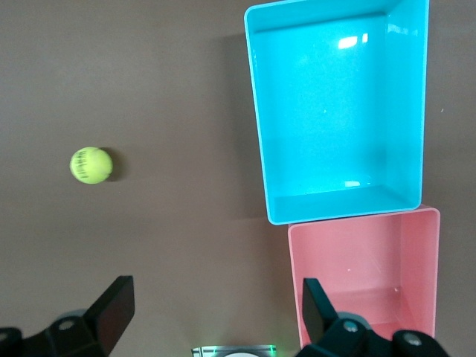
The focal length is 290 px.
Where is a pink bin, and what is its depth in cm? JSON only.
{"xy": [374, 263], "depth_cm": 58.9}
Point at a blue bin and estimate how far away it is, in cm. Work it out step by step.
Location: (338, 66)
Edges: (256, 115), (424, 97)
Size in the image = √((424 - 256)² + (115 - 97)²) = 169 px
True size ≈ 25.8 cm
Distance = focal length · true size / size in the image = 290 · 25.8 / 169 = 44.3 cm
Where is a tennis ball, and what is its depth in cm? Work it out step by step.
Location: (91, 163)
Edges: (91, 147), (91, 183)
Size in the image = 183 - 147 = 36 px
True size ≈ 6.6 cm
Distance = focal length · true size / size in the image = 290 · 6.6 / 36 = 53.2 cm
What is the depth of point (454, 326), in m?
0.62
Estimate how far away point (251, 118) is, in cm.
52.2
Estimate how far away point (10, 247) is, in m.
0.62
